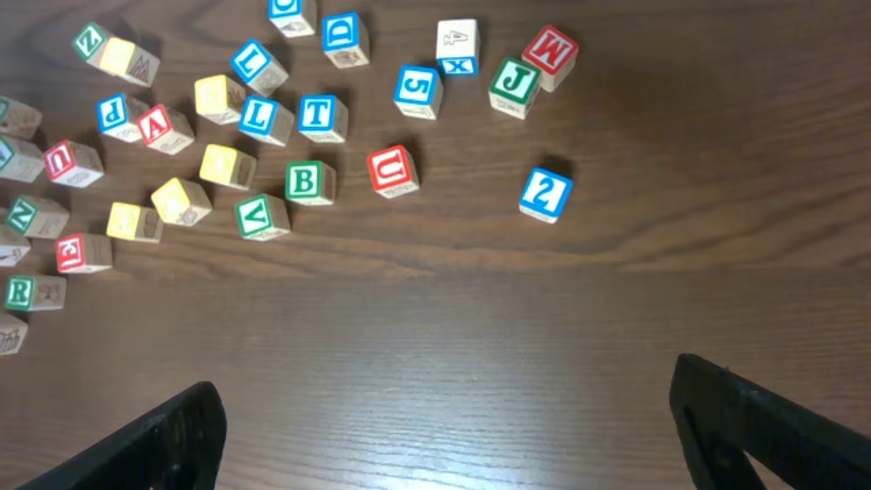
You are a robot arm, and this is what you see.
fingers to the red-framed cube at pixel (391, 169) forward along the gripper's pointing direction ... 10.2 in
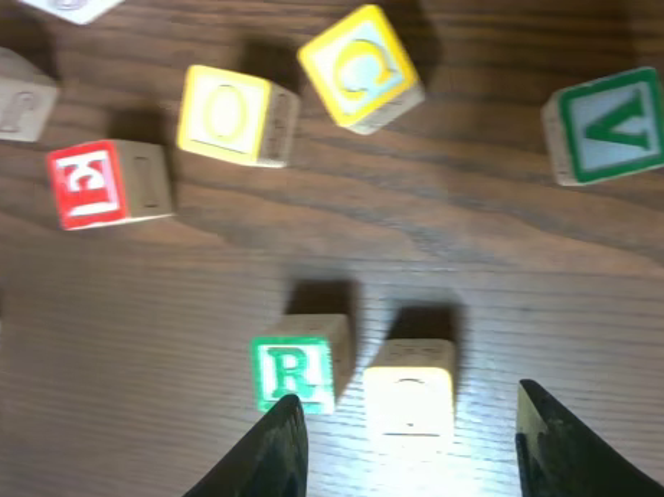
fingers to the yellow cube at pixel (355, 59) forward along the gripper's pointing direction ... 3.6 in
